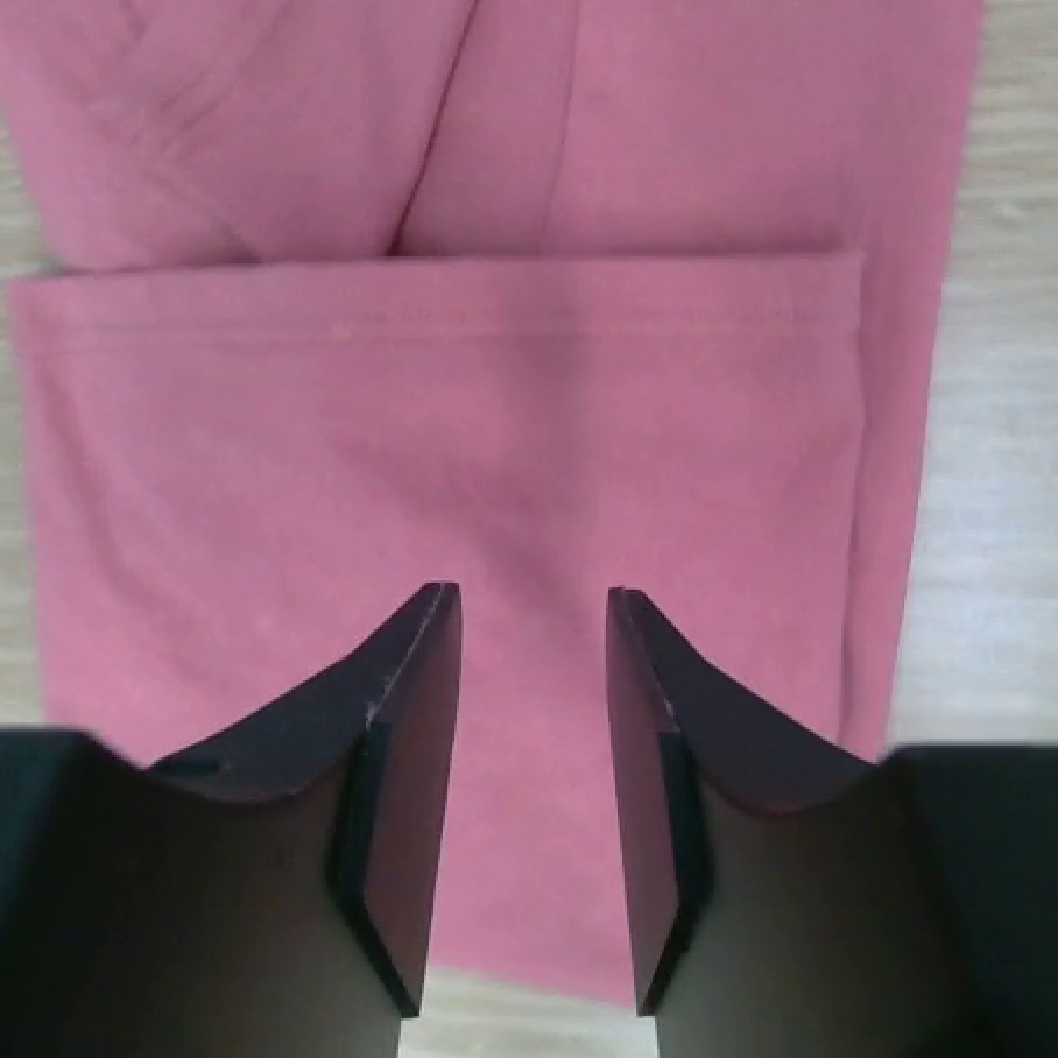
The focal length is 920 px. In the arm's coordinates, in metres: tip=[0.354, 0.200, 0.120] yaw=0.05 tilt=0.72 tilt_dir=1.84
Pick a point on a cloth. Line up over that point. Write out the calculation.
Cloth: pixel (506, 266)
Where the gripper would land: (607, 498)
Offset right in the picture ≈ -0.027 m
Offset up in the picture ≈ 0.061 m
Picture right, in the arm's axes = (cos(yaw), sin(yaw)) = (cos(0.05), sin(0.05)) = (0.999, 0.050)
Picture up, in the arm's axes = (-sin(yaw), cos(yaw)) = (-0.050, 0.999)
Move = offset right × picture right + offset up × picture up = -0.027 × (0.999, 0.050) + 0.061 × (-0.050, 0.999) = (-0.030, 0.060) m
Goal = tip + move = (0.354, 0.200) + (-0.030, 0.060) = (0.324, 0.260) m
Distance to move = √((-0.030)² + 0.060²) = 0.067 m
Lined up already (within 0.02 m)? 0.067 ≥ 0.02, so no
